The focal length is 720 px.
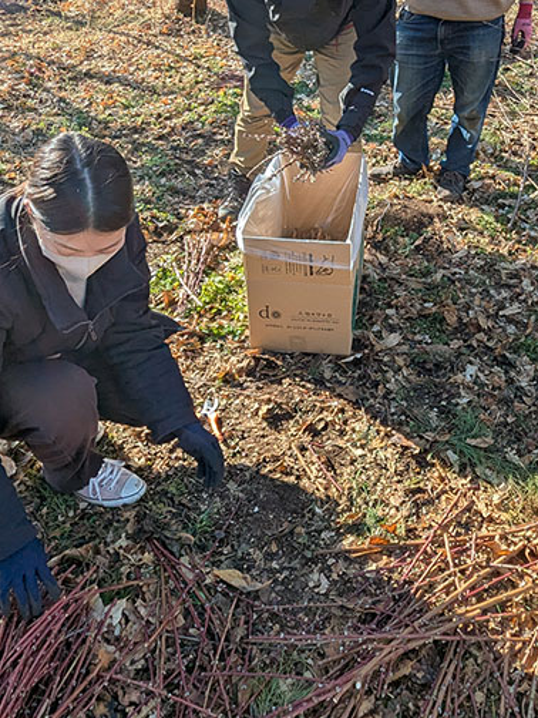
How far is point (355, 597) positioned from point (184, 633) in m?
0.51

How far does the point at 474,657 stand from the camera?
214 cm

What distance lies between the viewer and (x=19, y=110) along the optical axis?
517 centimetres

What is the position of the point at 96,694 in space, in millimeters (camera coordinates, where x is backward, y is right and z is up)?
(-2136, -460, -889)

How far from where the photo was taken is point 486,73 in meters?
3.29

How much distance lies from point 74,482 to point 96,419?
11.3 inches

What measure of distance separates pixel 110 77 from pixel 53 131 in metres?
0.96

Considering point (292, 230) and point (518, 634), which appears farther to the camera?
point (292, 230)

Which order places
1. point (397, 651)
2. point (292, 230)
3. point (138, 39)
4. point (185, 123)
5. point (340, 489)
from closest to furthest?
point (397, 651), point (340, 489), point (292, 230), point (185, 123), point (138, 39)

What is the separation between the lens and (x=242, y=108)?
352cm

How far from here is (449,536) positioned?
95.1 inches

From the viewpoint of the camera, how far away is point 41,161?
5.59 ft

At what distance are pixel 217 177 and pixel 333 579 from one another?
2.66 m

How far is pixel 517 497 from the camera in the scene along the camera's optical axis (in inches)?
98.5

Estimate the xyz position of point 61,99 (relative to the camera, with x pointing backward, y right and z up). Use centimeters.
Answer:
(-530, -156, 197)

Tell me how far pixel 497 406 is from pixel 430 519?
1.94 feet

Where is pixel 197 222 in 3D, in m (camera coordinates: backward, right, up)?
(-3.87, -0.39, 0.75)

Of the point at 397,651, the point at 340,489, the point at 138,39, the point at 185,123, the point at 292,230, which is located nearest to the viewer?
the point at 397,651

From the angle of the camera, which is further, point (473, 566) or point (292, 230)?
point (292, 230)

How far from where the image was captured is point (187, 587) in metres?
2.32

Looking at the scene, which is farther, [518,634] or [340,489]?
[340,489]

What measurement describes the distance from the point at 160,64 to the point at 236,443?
13.3 ft

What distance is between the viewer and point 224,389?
294 centimetres
